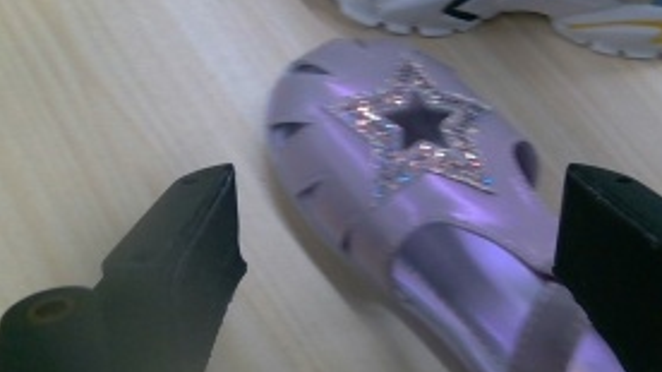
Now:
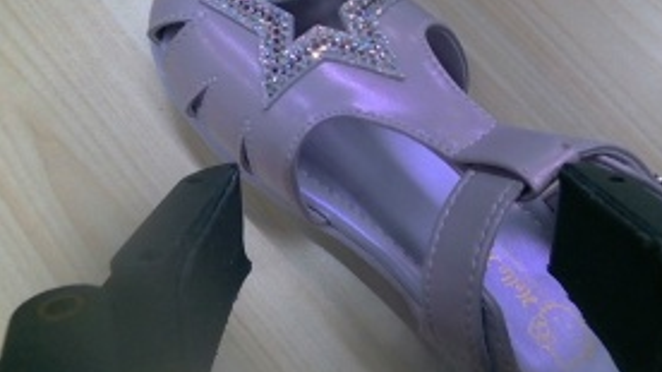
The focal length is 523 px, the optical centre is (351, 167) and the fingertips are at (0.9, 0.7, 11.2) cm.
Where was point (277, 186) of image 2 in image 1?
[371, 269]
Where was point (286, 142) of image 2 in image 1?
[389, 238]
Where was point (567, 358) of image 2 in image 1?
out of view
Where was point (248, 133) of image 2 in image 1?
[354, 224]
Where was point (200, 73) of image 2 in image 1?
[315, 168]
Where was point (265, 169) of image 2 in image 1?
[363, 255]
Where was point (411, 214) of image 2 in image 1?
[491, 310]
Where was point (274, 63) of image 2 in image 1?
[384, 170]
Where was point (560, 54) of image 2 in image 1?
[614, 152]
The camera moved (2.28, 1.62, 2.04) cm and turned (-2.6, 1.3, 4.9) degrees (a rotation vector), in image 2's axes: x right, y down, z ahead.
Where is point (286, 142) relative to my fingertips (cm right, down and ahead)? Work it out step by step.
Same point in image 1: (389, 238)
Lens distortion: small
With the camera's turn undone = (389, 238) rotated by (2.6, -1.3, -4.9) degrees = (382, 211)
Disparity in x = 382 - 286 = 96 px
Pixels from centre = 382 - 351 = 31 px
Depth = (focal length * move right - pixels from centre * move ahead) / disparity = (523 * 2.28 - 31 * 2.04) / 96 = (1192.44 - 63.24) / 96 = 1129.2 / 96 = 11.8 cm
Right of the camera = (x - centre x) * depth / focal length = (286 - 351) * 11.8 / 523 = -1.5 cm
Down from the camera = (y - centre y) * depth / focal length = (142 - 167) * 11.8 / 523 = -0.6 cm
From the fingertips = (right, down, depth) - fingertips = (-1.5, -0.6, 11.8) - (0.9, 0.7, 11.2) = (-2.4, -1.3, 0.6) cm
Is that point where the fingertips would close? maybe
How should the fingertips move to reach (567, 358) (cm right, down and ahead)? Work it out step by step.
Same point in image 1: out of view, so can't triangulate
Estimated depth ~ 12.1 cm
Right of the camera = (x - centre x) * depth / focal length = (567 - 351) * 12.1 / 523 = 5.0 cm
Down from the camera = (y - centre y) * depth / focal length = (358 - 167) * 12.1 / 523 = 4.4 cm
From the fingertips = (right, down, depth) - fingertips = (5.0, 4.4, 12.1) - (0.9, 0.7, 11.2) = (4.1, 3.7, 0.9) cm
Is that point where the fingertips would close? no
